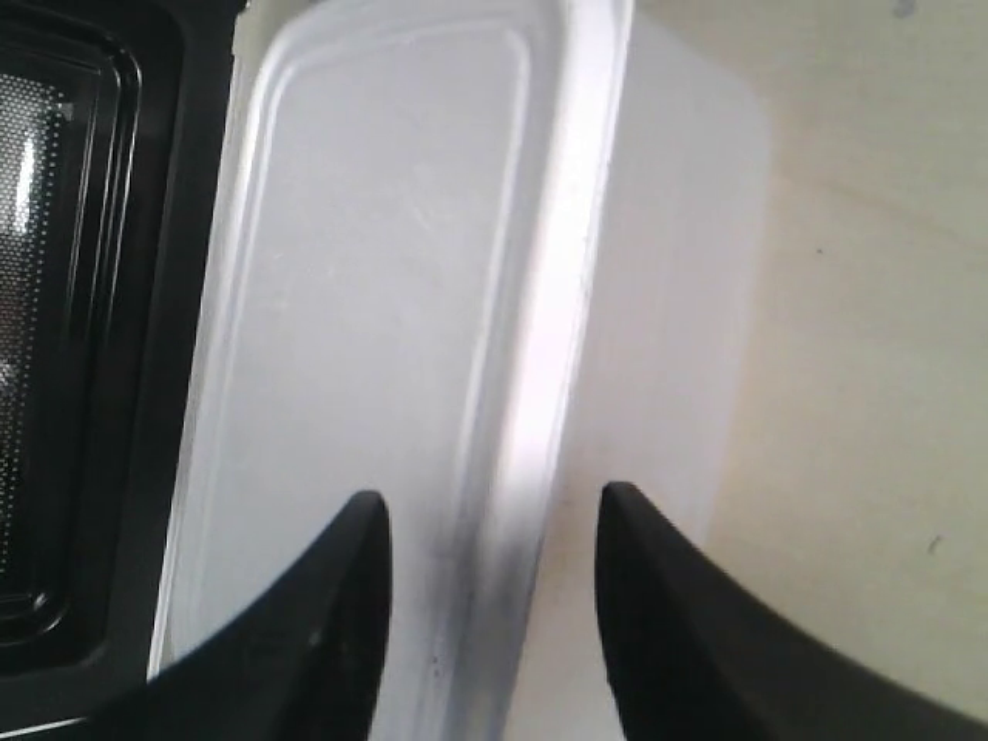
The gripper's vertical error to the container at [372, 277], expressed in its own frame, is 0.03 metres up.
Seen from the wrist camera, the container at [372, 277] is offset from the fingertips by 0.02 metres to the left.
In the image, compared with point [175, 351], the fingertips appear lower.
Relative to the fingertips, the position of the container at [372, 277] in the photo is higher.
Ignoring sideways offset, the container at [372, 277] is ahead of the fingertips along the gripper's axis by 0.05 metres.
